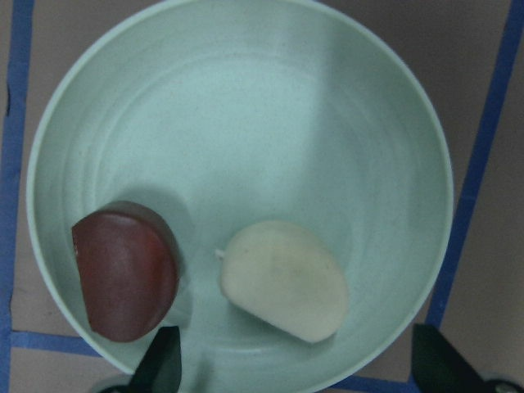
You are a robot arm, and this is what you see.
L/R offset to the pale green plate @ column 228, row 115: 3.1 cm left
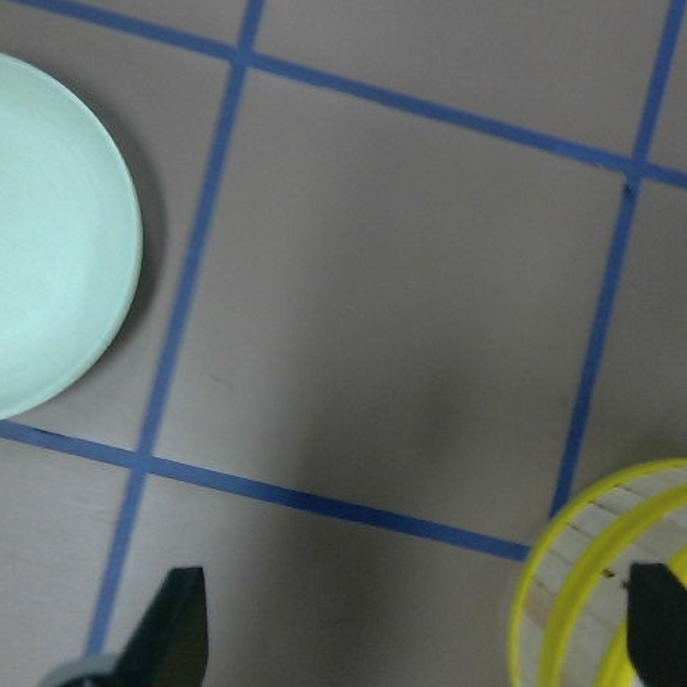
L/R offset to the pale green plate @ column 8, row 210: 21.3 cm left
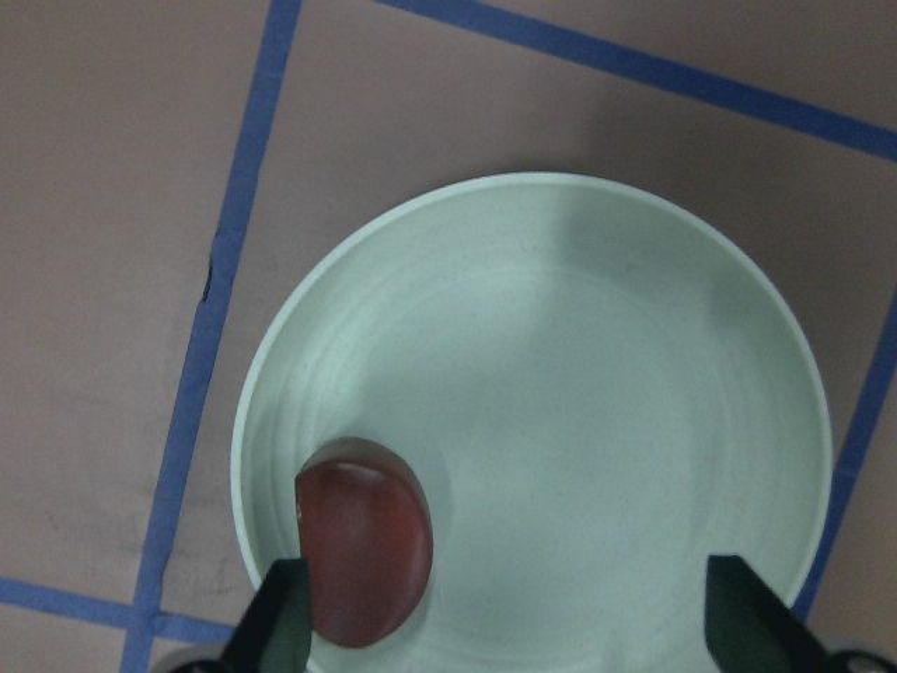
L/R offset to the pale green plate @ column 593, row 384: 3.9 cm right
